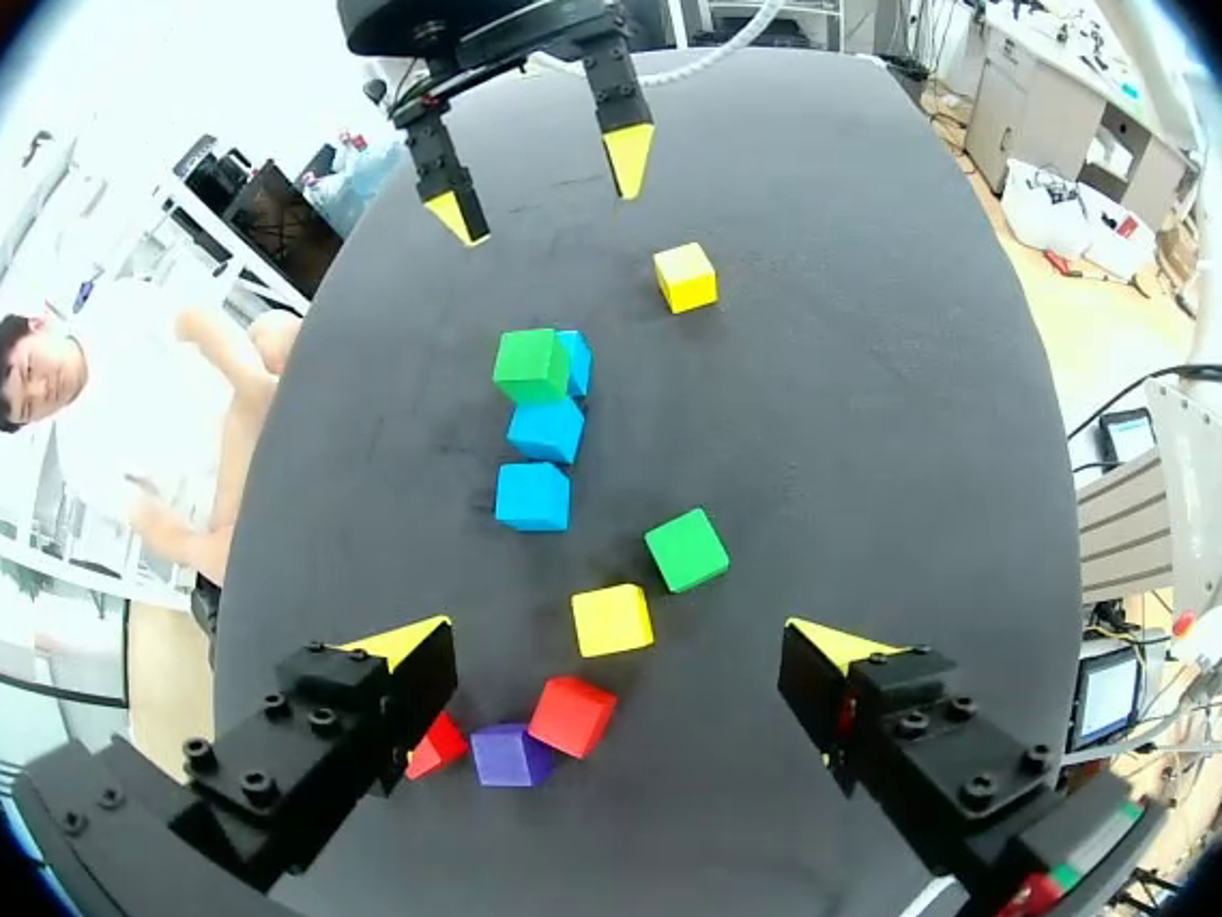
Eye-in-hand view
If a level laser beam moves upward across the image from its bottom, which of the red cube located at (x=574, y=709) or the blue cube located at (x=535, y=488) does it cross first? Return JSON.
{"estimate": "the red cube"}
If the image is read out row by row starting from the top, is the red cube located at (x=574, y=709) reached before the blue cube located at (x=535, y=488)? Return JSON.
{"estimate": "no"}
